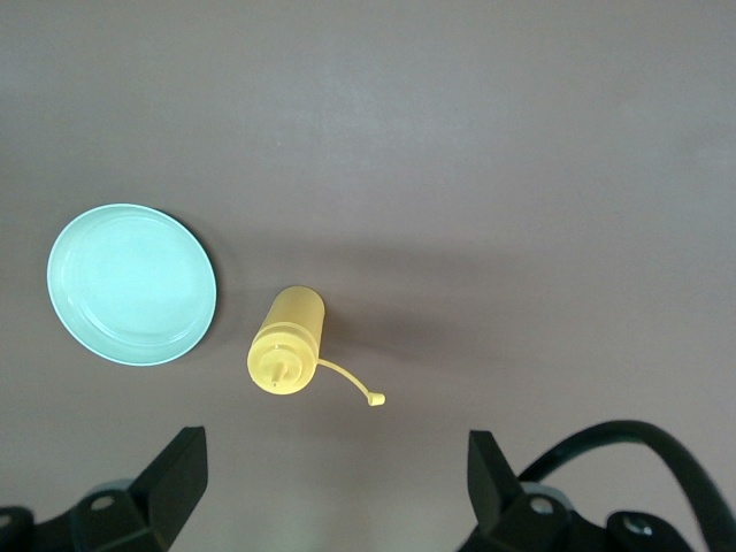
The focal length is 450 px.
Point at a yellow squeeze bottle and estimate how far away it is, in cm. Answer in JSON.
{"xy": [284, 359], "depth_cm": 39.4}
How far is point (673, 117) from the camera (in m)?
0.510
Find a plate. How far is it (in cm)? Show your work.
Location: (129, 276)
Endpoints: (70, 223), (193, 346)
Size in pixels = sqrt((193 - 70)**2 + (346 - 223)**2) = 174 px
True size ~ 20.1 cm
Distance = focal length * true size / size in pixels = 450 * 20.1 / 174 = 52.0 cm
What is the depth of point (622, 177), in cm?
52.6
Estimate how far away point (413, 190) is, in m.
0.527
